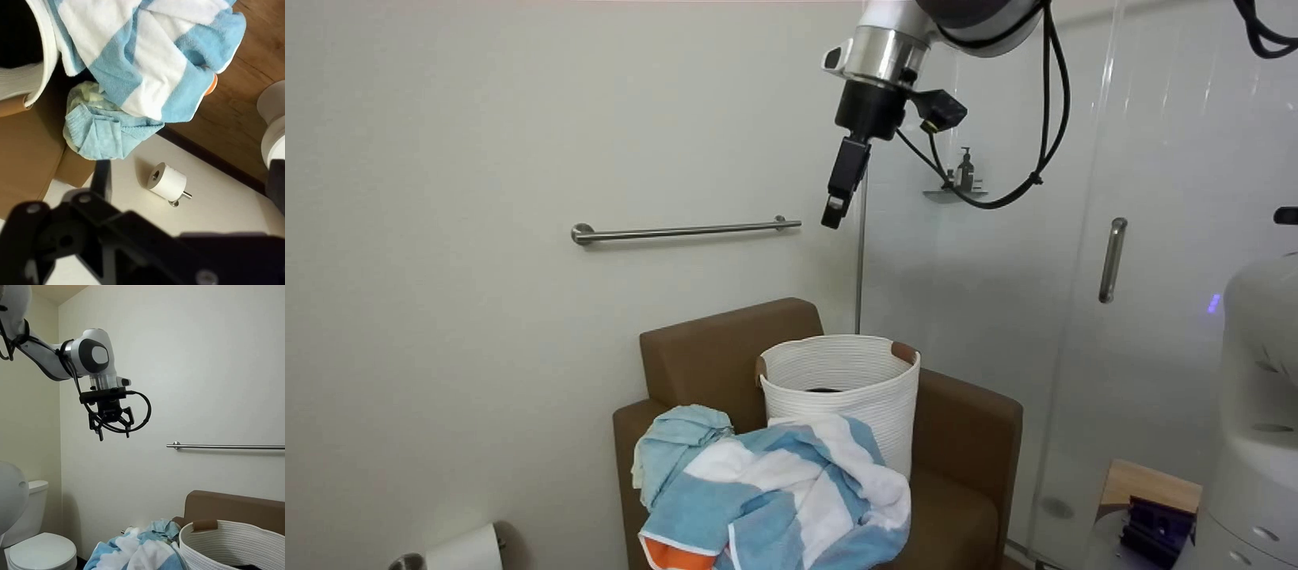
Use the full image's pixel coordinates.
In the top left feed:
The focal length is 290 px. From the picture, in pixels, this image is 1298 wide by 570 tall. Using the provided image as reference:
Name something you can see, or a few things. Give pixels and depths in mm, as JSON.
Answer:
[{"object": "plain light-blue cloth", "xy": [103, 134], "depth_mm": 691}, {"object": "crumpled blue-and-white striped towel", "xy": [155, 59], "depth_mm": 542}, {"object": "paper roll", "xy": [167, 181], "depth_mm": 1074}]

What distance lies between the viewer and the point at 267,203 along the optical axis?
1630mm

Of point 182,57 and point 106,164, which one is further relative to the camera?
point 182,57

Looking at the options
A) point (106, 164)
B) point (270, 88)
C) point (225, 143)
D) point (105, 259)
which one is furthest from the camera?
point (225, 143)

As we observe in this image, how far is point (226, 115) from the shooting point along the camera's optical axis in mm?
1508

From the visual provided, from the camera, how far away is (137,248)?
0.082m

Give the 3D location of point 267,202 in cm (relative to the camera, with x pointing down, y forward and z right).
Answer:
(33.4, 163.9, 69.9)

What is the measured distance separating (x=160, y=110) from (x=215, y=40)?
0.604 feet

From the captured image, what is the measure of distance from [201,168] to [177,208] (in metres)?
0.388

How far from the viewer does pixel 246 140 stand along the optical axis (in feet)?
5.195

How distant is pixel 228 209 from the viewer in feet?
4.492

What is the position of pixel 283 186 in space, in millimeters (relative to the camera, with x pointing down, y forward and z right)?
(21, 145, 70)

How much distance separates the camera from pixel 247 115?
149.7cm

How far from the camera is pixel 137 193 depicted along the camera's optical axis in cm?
110.3

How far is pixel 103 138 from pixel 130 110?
107 millimetres

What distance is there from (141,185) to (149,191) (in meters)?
0.040

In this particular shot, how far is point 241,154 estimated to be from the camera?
1.645 m

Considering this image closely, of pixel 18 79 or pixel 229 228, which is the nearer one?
pixel 18 79
